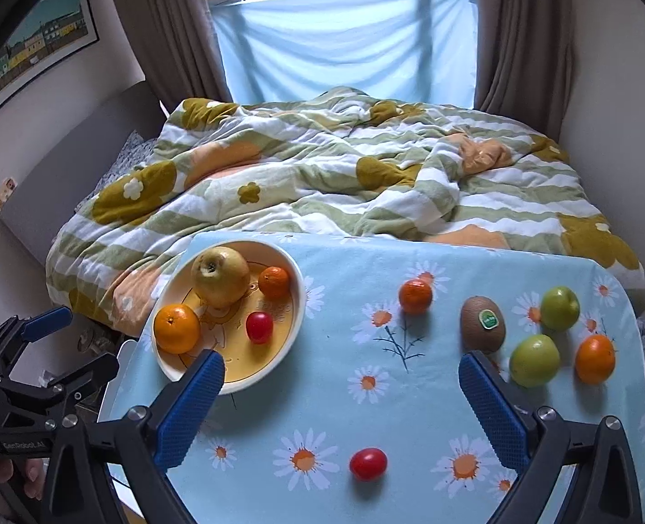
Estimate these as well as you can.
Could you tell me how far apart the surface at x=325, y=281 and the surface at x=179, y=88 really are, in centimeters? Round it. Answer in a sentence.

In the real scene, the surface at x=325, y=281 and the surface at x=179, y=88 are separated by 148 cm, point to point.

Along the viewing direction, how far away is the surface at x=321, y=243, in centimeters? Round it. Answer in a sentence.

From the lens, the surface at x=321, y=243 is about 38 cm away.

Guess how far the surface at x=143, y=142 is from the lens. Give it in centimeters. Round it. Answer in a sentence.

The z-distance from the camera to the surface at x=143, y=142 is 112 cm.

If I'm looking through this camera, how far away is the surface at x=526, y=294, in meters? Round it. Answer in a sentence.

From the lens, the surface at x=526, y=294 is about 0.28 m away.

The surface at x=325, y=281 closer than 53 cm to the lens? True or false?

true

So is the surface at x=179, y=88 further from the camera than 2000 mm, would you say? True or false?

false

